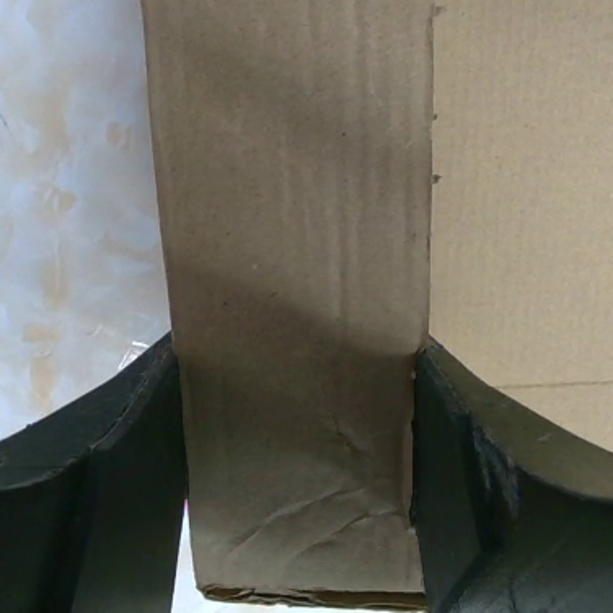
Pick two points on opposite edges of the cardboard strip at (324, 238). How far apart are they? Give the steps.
Actual size ~ 4.8 cm
Endpoints: (163, 238), (427, 238)
Size in pixels = 427 - 163 = 264 px
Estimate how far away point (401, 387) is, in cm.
12.2
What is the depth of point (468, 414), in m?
0.092
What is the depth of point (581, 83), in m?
0.195
